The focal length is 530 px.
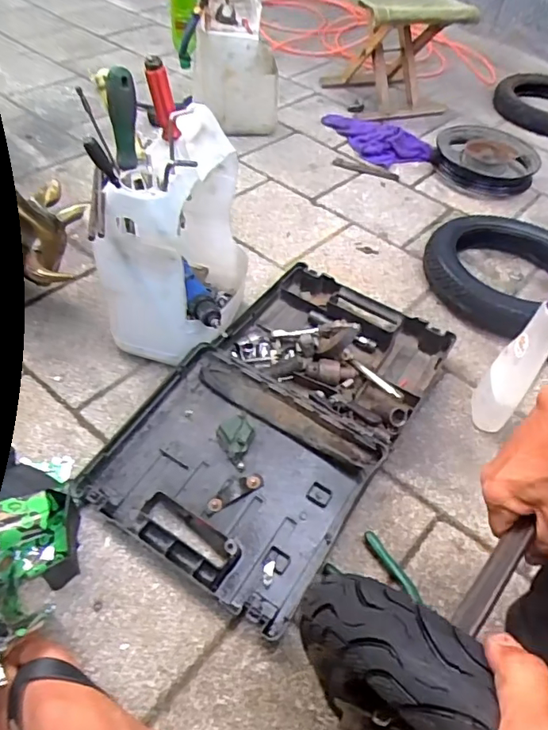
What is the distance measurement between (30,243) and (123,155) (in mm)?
217

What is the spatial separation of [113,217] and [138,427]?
289 mm

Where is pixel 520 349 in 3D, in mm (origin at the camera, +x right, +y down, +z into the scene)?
(339, -21, 731)

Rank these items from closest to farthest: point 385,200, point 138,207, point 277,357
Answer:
1. point 138,207
2. point 277,357
3. point 385,200

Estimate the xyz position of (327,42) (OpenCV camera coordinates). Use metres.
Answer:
(0.178, -1.065, 1.756)

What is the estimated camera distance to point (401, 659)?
336mm

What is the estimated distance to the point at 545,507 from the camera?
1.581 feet

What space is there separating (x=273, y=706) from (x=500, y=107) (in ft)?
5.745

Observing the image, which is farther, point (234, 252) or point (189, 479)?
point (234, 252)

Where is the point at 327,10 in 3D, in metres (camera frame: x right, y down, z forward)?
(0.195, -1.283, 1.926)

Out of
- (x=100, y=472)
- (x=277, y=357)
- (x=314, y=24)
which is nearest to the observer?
(x=100, y=472)

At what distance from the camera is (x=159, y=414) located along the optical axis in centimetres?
77.3

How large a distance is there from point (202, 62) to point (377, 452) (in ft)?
3.368

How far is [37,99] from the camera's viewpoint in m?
1.369

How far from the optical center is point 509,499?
49.5cm

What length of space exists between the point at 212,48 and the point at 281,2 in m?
0.907

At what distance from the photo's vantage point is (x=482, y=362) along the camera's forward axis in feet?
3.155

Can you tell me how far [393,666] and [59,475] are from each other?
53.2 centimetres

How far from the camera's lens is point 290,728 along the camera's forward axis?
1.848 ft

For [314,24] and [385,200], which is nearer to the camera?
[385,200]

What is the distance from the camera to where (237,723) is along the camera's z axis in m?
0.561

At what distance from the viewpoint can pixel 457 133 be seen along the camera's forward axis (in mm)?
1442

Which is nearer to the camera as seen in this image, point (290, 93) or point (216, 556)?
point (216, 556)
